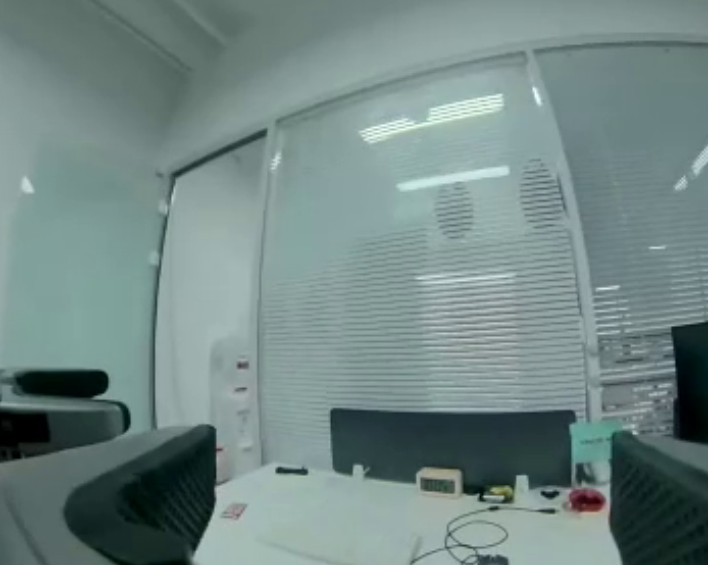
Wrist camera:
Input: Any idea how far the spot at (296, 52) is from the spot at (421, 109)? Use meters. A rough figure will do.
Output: They're about 1.04 m apart.
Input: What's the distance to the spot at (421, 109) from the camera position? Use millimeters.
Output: Somewhere near 1245 mm.
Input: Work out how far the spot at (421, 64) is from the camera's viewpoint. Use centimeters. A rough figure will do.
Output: 123 cm.
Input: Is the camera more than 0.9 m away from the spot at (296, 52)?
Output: Yes.
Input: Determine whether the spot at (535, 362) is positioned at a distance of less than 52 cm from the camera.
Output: No.
